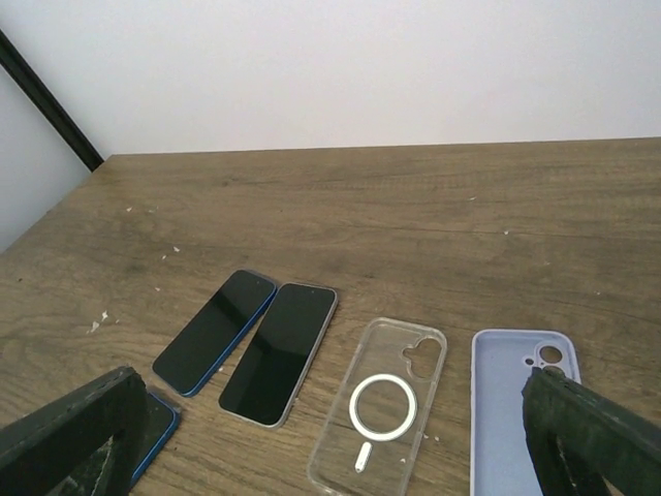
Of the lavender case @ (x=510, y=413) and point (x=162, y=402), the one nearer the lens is the lavender case @ (x=510, y=413).
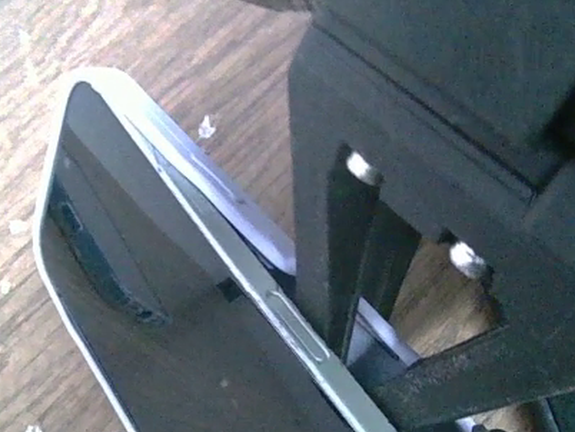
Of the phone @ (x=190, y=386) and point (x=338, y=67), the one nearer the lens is point (x=338, y=67).
